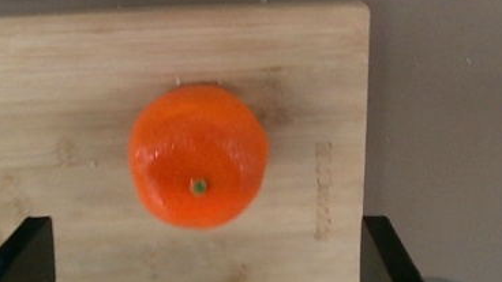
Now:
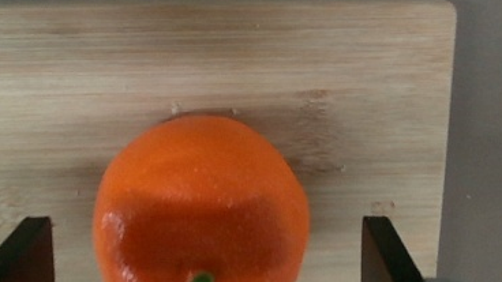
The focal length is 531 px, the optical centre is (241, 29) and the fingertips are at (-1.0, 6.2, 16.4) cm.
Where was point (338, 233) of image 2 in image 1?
[294, 165]
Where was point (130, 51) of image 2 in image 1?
[146, 43]
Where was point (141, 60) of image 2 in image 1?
[154, 49]
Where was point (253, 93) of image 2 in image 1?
[231, 69]
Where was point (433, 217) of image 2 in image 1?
[359, 153]
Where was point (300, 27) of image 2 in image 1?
[262, 24]
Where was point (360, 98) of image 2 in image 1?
[305, 71]
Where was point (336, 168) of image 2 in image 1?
[290, 119]
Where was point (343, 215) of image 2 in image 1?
[295, 152]
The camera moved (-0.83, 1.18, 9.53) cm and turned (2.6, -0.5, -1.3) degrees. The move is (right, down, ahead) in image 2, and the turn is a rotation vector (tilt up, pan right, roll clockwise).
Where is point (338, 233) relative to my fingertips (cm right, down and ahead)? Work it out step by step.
Same point in image 1: (294, 165)
Lens distortion: small
Without the rotation = (294, 165) rotated by (-2.6, 0.5, 1.3) degrees = (296, 192)
Disparity in x = 296 - 338 = -42 px
Pixels from centre = 296 - 241 = 55 px
Depth = (focal length × move right - pixels from centre × move ahead) / disparity = (531 × (-0.83) - 55 × 9.53) / (-42) = (-440.73 - 524.15) / (-42) = -964.88 / (-42) = 23.0 cm
Right of the camera = (x - centre x) × depth / focal length = (338 - 241) × 23.0 / 531 = 4.2 cm
Down from the camera = (y - centre y) × depth / focal length = (233 - 29) × 23.0 / 531 = 8.8 cm
From the fingertips = (right, down, depth) - fingertips = (4.2, 8.8, 23.0) - (-1.0, 6.2, 16.4) = (5.2, 2.6, 6.6) cm
Between the fingers? no
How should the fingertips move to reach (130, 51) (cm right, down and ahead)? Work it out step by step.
Same point in image 1: (146, 43)
Lens distortion: small
Without the rotation = (146, 43) rotated by (-2.6, 0.5, 1.3) degrees = (150, 65)
Disparity in x = 150 - 130 = 20 px
Pixels from centre = 150 - 241 = -91 px
Depth = (focal length × move right - pixels from centre × move ahead) / disparity = (531 × (-0.83) - (-91) × 9.53) / 20 = (-440.73 - (-867.23)) / 20 = 426.5 / 20 = 21.3 cm
Right of the camera = (x - centre x) × depth / focal length = (130 - 241) × 21.3 / 531 = -4.5 cm
Down from the camera = (y - centre y) × depth / focal length = (51 - 29) × 21.3 / 531 = 0.9 cm
From the fingertips = (right, down, depth) - fingertips = (-4.5, 0.9, 21.3) - (-1.0, 6.2, 16.4) = (-3.5, -5.3, 4.9) cm
Between the fingers? no
